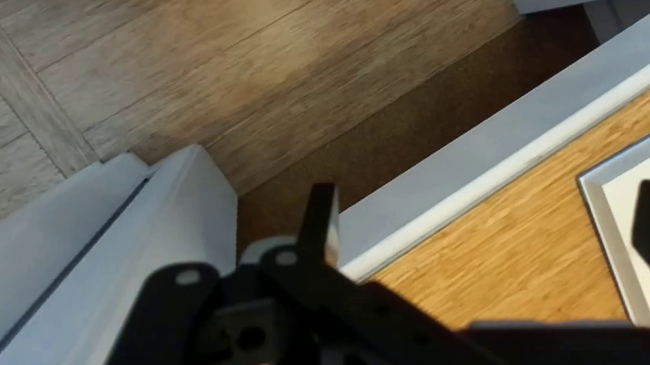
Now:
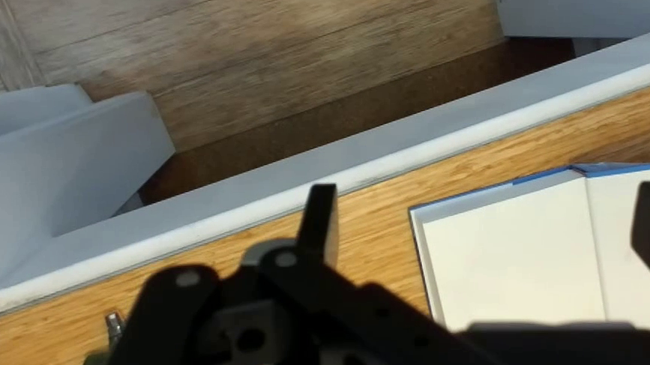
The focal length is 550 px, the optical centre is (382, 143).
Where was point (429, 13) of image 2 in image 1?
[448, 8]
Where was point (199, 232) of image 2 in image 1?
[397, 243]
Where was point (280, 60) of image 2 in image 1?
[318, 84]
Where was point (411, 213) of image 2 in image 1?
[580, 180]
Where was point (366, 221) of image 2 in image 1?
[541, 197]
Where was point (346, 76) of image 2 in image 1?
[384, 85]
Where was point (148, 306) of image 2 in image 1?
on the gripper
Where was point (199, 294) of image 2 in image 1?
on the gripper
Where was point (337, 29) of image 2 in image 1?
[366, 42]
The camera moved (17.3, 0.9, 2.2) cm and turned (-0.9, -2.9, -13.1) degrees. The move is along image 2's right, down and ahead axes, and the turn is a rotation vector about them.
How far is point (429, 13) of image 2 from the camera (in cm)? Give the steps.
Same point in image 1: (448, 8)
Lens distortion: small
With the camera's turn undone = (448, 8) rotated by (0.9, 2.9, 13.1) degrees = (507, 20)
Shift in x = 507 − 429 = 78 px
Pixels from centre = 507 − 382 = 125 px
Depth = (focal length × move right − pixels from centre × move ahead) ÷ shift = (550 × 17.3 − 125 × 2.2) ÷ 78 = (9515 − 275) ÷ 78 = 9240 ÷ 78 = 118.5 cm
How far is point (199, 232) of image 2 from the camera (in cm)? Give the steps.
Same point in image 1: (397, 243)
Lens distortion: small
With the camera's turn undone = (397, 243) rotated by (0.9, 2.9, 13.1) degrees = (403, 238)
Shift in x = 403 − 199 = 204 px
Pixels from centre = 403 − 382 = 21 px
Depth = (focal length × move right − pixels from centre × move ahead) ÷ shift = (550 × 17.3 − 21 × 2.2) ÷ 204 = (9515 − 46.2) ÷ 204 = 9468.8 ÷ 204 = 46.4 cm
